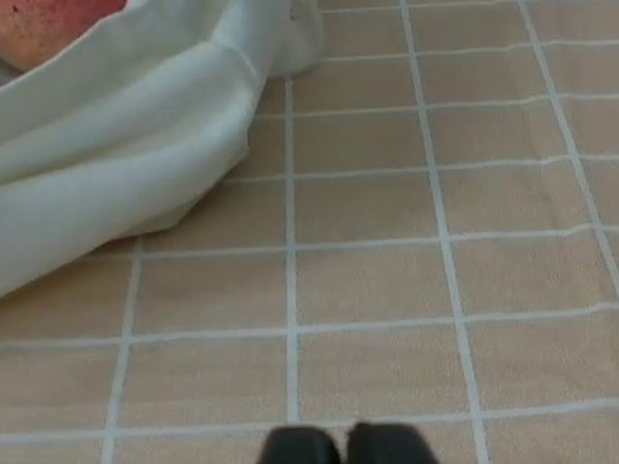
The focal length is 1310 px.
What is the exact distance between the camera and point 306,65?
0.484 meters

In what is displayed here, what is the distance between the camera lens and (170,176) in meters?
0.367

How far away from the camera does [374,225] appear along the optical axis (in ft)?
1.316

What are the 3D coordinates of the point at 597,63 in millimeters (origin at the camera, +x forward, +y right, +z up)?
(485, 106, 62)

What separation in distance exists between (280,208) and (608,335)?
4.25 inches

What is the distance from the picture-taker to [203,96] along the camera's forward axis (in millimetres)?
372

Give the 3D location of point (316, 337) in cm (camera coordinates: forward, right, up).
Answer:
(35.7, 0.2, -2.8)

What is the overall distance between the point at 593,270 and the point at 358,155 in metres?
0.091

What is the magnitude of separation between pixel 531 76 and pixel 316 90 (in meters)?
0.078

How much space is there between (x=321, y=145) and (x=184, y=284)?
0.086 meters

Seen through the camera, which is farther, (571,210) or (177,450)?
(571,210)

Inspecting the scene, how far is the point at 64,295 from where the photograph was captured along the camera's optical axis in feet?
1.226

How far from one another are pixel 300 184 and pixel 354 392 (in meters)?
0.098

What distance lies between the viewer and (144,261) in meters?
0.387

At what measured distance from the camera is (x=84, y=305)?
369 mm

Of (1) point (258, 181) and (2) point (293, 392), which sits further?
(1) point (258, 181)

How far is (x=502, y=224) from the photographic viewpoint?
1.317 feet

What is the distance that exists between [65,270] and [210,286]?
0.045m

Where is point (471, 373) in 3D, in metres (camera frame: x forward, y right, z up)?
(0.346, 0.042, -0.037)

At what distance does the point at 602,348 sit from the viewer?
355 millimetres
